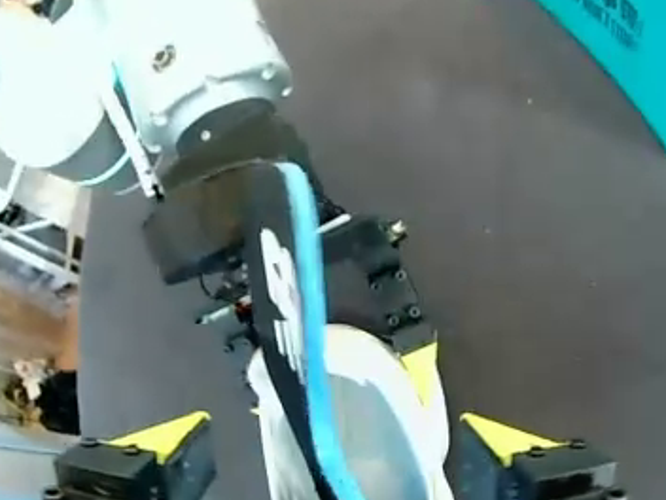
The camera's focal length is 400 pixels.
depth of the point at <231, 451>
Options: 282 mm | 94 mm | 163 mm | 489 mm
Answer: 282 mm
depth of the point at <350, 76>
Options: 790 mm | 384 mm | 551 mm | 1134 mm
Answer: 384 mm
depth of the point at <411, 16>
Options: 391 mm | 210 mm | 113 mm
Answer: 391 mm
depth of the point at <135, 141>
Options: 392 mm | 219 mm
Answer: 219 mm
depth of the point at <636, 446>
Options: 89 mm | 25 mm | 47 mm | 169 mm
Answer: 169 mm
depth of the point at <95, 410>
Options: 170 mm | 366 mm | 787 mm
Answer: 366 mm
